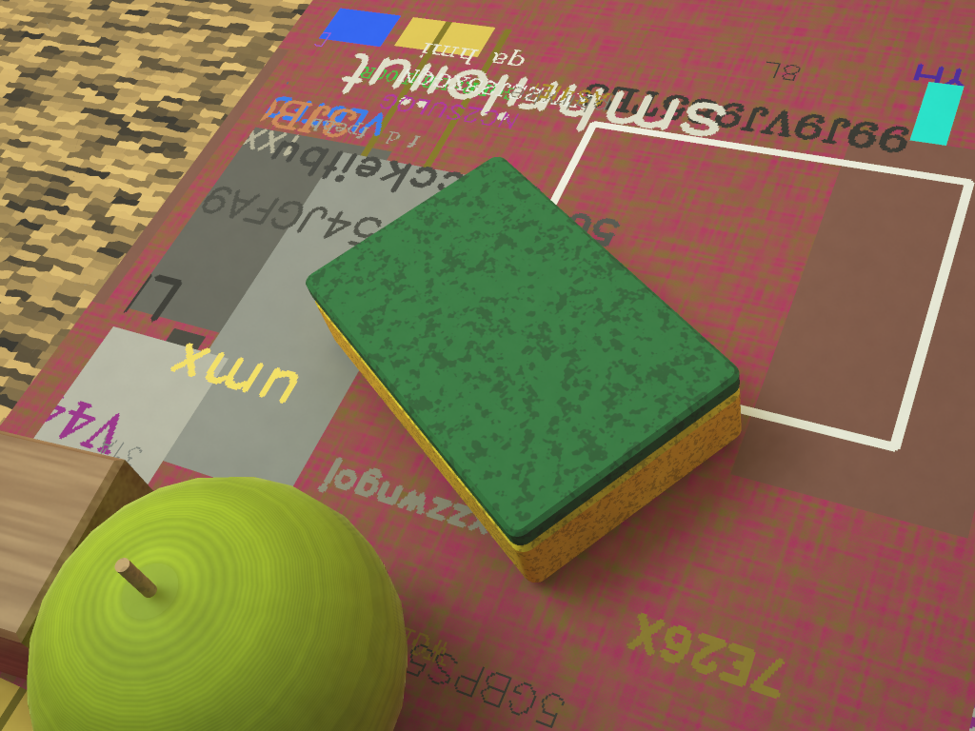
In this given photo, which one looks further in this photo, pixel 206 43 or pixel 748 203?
pixel 206 43

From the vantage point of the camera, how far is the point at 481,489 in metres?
0.232

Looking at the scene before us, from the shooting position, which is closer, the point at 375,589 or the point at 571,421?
the point at 375,589

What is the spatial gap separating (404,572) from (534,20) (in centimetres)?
18.8

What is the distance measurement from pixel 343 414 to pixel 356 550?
79 mm

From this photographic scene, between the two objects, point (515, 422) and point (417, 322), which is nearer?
point (515, 422)

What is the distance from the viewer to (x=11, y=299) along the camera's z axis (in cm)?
166.4

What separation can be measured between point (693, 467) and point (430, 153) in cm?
13.1

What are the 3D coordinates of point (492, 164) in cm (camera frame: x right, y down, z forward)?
(0.1, -5.1, 28.6)

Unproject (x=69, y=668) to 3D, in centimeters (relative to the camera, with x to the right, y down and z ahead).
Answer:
(-7.0, 5.0, 18.8)

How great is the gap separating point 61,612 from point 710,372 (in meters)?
0.134

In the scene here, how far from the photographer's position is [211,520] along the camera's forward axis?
0.197 meters

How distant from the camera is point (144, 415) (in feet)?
0.967

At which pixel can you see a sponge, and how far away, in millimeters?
(527,364), 248 millimeters

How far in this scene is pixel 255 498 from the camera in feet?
0.671

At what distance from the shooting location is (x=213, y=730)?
0.181 metres

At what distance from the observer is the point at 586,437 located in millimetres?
234

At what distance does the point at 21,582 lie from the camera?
222 mm
